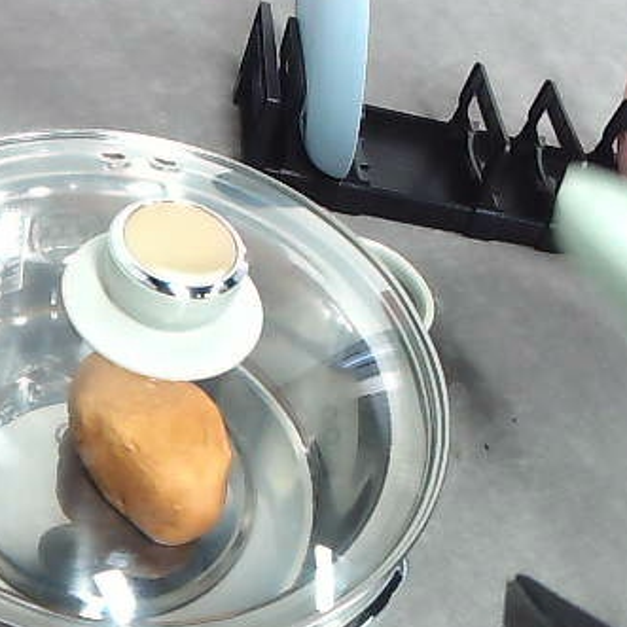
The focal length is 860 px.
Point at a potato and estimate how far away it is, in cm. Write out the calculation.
Location: (152, 446)
Edges: (71, 431), (226, 479)
Size in the image = √((226 − 71)² + (479 − 431)²) = 162 px
Physical size ≈ 7.1 cm
Distance from the camera = focal length × physical size ÷ size in the image = 860 × 7.1 ÷ 162 = 37.7 cm
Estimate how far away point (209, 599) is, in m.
0.38
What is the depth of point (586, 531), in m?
0.52
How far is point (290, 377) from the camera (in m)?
0.43
